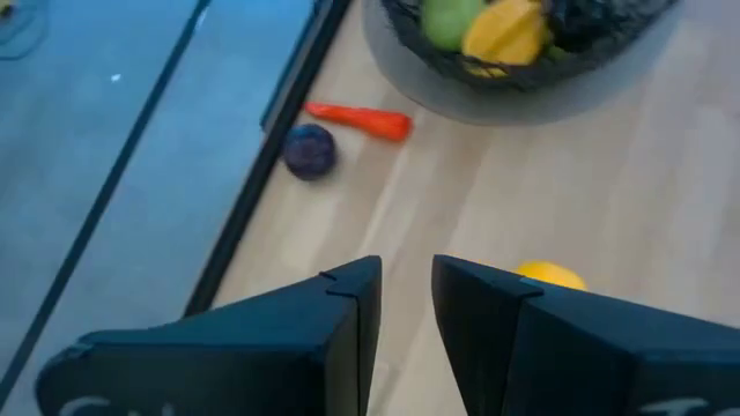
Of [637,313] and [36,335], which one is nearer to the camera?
[637,313]

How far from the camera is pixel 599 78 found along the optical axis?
17.18 inches

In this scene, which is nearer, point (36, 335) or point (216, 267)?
point (216, 267)

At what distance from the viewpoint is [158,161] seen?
153.2 centimetres

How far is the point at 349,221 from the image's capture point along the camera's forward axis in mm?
456

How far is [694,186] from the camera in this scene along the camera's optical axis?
1.261ft

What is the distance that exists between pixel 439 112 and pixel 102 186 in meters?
1.630

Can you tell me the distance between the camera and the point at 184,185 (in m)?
1.469

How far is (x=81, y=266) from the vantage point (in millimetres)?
1462

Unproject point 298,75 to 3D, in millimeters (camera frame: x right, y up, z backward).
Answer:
(-102, 185, -513)

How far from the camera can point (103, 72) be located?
1749mm

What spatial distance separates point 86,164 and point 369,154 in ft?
5.537

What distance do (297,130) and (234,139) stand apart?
113.9cm

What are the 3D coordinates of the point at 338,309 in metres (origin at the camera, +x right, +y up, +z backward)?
(-0.005, -0.015, -0.055)

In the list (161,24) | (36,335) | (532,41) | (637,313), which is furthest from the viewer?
(161,24)

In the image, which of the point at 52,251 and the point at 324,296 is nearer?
the point at 324,296

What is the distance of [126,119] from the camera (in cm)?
163.7

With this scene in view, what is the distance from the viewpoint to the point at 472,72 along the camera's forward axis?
405mm

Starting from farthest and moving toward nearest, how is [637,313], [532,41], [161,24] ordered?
[161,24] → [532,41] → [637,313]

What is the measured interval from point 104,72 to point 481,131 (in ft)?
6.515

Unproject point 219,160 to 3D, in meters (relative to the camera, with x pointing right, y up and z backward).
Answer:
(-0.605, 0.199, -1.467)

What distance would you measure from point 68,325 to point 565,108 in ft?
5.816

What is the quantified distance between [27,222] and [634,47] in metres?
2.140
